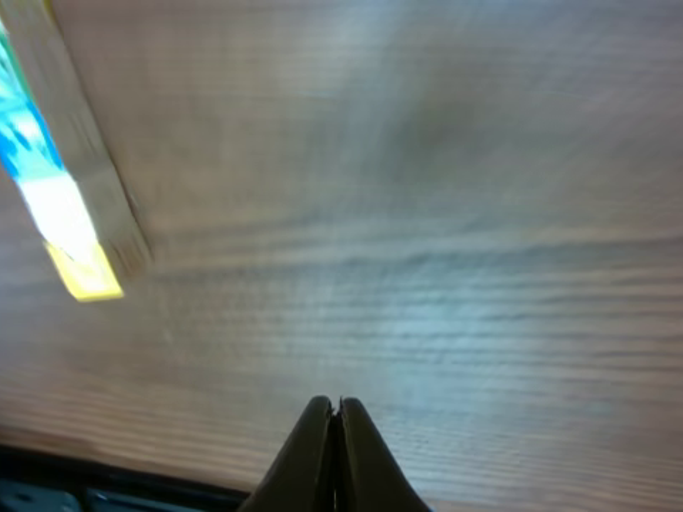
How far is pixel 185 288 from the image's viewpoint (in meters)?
0.247

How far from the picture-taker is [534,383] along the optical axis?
0.228 metres

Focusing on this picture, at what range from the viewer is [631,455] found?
0.774 ft

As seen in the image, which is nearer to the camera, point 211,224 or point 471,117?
point 471,117

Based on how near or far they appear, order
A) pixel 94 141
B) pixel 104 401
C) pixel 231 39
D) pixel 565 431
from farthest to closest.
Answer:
1. pixel 104 401
2. pixel 565 431
3. pixel 94 141
4. pixel 231 39

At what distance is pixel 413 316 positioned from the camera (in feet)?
0.740

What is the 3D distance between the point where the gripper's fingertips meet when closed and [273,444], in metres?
0.213

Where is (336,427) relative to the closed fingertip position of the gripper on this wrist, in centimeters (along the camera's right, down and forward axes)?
(0.1, -0.3, -1.1)

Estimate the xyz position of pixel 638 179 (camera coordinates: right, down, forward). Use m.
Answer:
(0.114, -0.029, 0.178)

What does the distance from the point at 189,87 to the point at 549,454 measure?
0.839 feet

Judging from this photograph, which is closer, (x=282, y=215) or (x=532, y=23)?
(x=532, y=23)

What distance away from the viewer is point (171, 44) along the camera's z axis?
191 millimetres

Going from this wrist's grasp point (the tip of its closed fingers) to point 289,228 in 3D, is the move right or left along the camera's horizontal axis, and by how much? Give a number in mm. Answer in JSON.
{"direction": "left", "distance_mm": 23}

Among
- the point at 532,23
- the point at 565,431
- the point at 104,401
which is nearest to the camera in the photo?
the point at 532,23

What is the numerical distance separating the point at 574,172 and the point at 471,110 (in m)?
0.047

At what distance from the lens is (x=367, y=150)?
19.4cm

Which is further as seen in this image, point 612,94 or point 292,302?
point 292,302

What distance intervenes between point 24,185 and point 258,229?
10.5 cm

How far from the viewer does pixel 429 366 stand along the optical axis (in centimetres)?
23.7

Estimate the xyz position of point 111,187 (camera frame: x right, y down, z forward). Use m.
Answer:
(-0.111, -0.033, 0.219)

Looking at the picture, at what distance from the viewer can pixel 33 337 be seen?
0.290 meters

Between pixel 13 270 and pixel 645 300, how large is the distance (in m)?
0.331

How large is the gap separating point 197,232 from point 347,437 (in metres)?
0.177

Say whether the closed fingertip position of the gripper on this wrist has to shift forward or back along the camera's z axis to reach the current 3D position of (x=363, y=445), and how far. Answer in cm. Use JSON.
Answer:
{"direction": "back", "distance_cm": 2.4}

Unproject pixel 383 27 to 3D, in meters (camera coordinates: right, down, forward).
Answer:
(0.016, -0.086, 0.172)

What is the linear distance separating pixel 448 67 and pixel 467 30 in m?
0.014

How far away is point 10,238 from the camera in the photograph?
25.6cm
